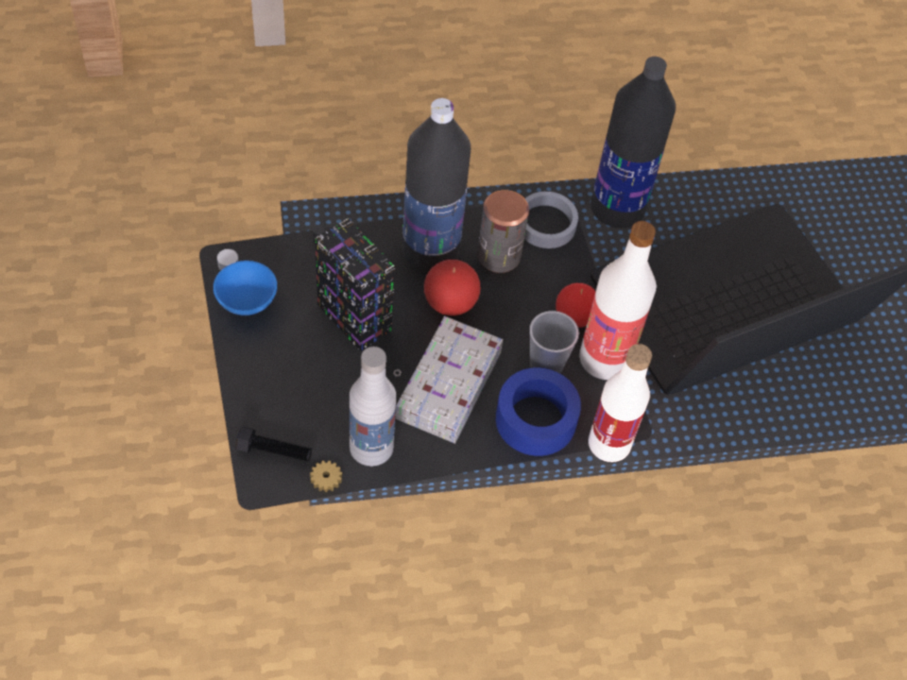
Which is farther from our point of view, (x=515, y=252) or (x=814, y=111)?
(x=814, y=111)

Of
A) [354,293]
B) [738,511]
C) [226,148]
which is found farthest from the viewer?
[226,148]

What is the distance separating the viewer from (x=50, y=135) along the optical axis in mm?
3010

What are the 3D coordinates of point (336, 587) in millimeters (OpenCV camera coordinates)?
(-217, 462, 2461)

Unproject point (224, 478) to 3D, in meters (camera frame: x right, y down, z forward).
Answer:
(-0.445, 0.269, 2.569)

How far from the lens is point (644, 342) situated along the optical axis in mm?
1926

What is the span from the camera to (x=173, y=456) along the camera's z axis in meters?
2.59

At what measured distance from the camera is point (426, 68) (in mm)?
3199

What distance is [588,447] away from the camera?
1839 mm

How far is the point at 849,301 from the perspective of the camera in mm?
1809

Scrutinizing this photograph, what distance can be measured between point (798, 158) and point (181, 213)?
4.709ft

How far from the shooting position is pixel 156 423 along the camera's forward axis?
262.5 cm

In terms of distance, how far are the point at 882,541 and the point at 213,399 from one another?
53.32 inches

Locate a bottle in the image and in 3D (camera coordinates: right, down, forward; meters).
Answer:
[620,306], at (0.221, -0.044, 1.749)

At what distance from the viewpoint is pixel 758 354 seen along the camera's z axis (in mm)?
1892

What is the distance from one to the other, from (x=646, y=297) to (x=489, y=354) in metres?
0.25

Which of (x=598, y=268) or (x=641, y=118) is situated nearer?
(x=641, y=118)

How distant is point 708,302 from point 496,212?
13.78 inches
